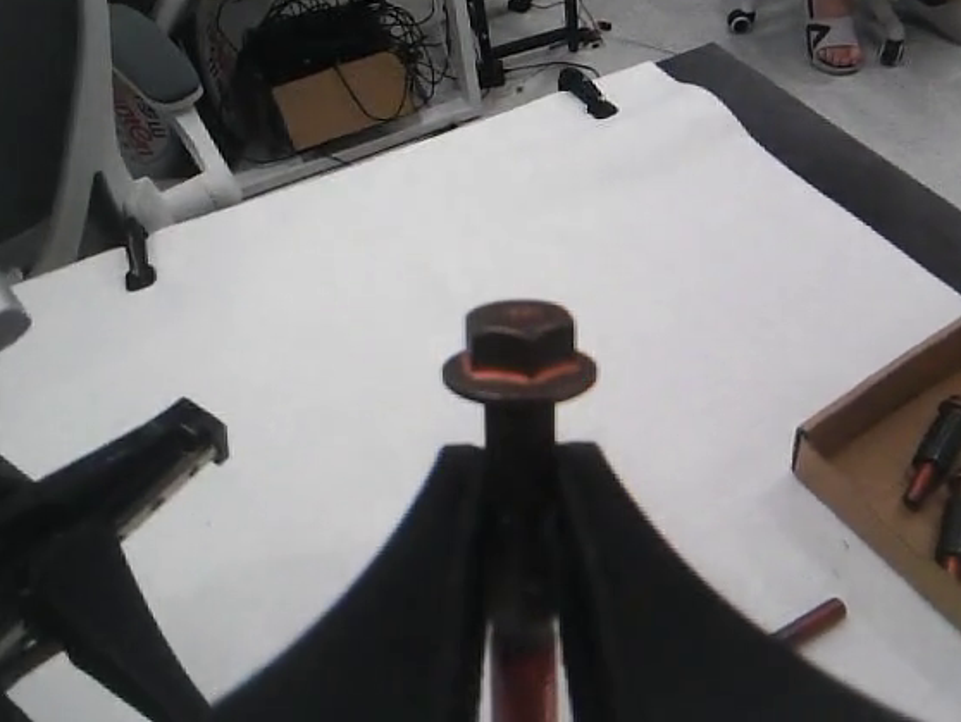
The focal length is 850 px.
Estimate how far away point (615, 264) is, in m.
0.607
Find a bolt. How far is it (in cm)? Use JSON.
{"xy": [944, 441], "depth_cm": 45.7}
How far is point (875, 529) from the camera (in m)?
0.422
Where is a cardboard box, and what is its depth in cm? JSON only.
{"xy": [362, 93], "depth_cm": 195.9}
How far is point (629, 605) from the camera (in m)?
0.077
